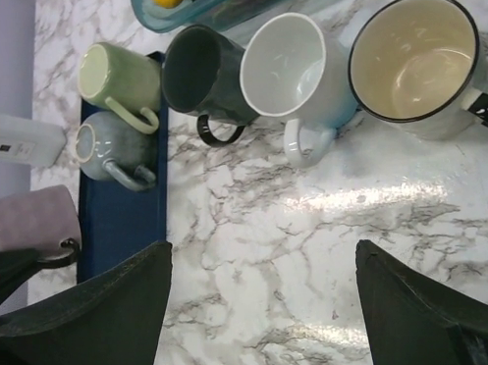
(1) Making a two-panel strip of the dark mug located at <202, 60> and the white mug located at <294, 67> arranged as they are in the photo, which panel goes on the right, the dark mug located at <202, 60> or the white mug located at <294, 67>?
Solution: the white mug
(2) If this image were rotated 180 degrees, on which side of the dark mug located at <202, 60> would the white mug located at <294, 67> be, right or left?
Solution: left
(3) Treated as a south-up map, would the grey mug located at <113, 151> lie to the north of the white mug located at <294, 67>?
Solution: yes
